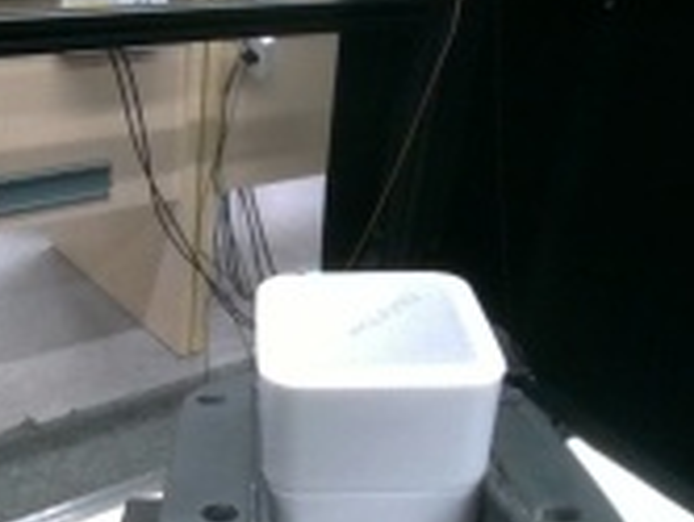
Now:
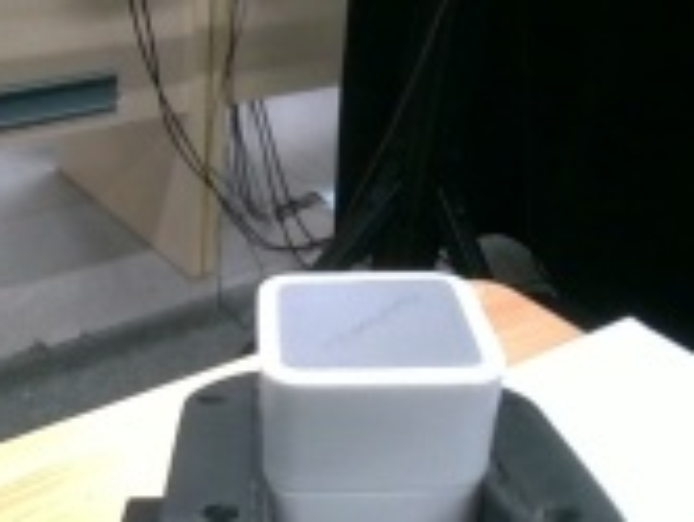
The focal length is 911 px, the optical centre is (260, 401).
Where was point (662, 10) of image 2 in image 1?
[628, 115]
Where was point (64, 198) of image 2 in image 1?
[58, 275]
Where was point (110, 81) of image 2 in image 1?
[104, 171]
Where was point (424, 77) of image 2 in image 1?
[404, 172]
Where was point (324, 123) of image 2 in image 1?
[310, 210]
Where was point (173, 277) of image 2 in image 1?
[162, 355]
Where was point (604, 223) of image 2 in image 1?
[578, 311]
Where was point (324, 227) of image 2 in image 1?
hidden
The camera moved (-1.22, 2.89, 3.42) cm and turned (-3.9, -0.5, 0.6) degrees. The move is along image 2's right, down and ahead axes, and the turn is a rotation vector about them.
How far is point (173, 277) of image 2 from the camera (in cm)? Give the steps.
Same point in image 1: (162, 355)
Lens distortion: small
Without the rotation = (162, 355) rotated by (3.9, 0.5, -0.6) degrees = (169, 294)
Shift in y = 294 - 277 = 17 px
Pixels from centre = 294 - 401 = -107 px
Depth = (focal length * move down - pixels from centre * move ahead) / shift = (911 * 2.89 - (-107) * 3.42) / 17 = (2632.79 - (-365.94)) / 17 = 2998.73 / 17 = 176.4 cm
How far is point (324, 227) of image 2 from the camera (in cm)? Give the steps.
Same point in image 1: hidden, so can't triangulate
Depth: about 189.0 cm
